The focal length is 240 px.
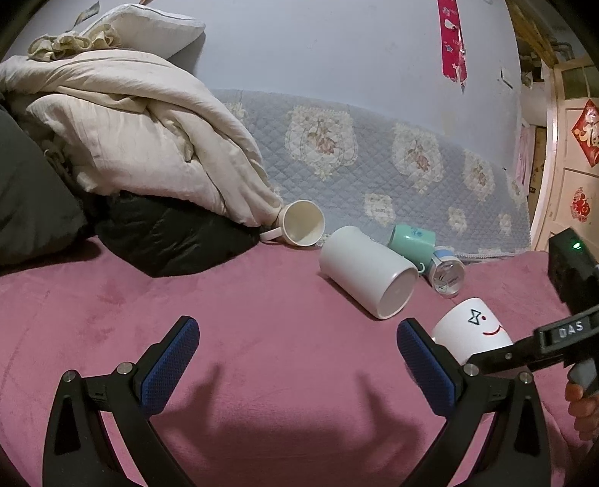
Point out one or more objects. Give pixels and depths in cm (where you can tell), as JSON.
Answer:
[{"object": "green mug", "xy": [411, 239], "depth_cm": 43.3}, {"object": "large plain white mug", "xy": [367, 271], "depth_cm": 25.3}, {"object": "cream mug", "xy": [301, 224], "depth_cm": 43.3}, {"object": "clear glass", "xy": [445, 276]}, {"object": "quilted blue cover", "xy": [373, 147], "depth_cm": 57.9}, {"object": "black garment", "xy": [171, 236], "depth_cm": 26.1}]

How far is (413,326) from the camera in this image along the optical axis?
97mm

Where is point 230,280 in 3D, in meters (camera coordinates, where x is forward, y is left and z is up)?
(0.280, 0.086, -0.045)

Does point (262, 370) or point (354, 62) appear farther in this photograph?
point (354, 62)

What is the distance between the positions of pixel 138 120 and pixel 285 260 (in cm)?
30.6

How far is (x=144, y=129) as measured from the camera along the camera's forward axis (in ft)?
0.751

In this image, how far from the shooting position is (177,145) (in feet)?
0.855

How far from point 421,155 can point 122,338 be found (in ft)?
2.509

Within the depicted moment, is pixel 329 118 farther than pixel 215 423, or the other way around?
pixel 329 118

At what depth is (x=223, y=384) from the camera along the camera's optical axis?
138 mm

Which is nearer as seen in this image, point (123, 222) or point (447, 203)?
point (123, 222)

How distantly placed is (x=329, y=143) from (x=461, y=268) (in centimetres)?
43.4

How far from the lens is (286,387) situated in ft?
0.485

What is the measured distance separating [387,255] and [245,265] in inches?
7.53

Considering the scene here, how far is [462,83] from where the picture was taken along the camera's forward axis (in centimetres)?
58.6

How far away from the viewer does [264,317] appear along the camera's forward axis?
225mm

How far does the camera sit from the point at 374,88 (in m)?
0.603

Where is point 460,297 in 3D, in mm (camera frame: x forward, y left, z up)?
(384, -326, -106)
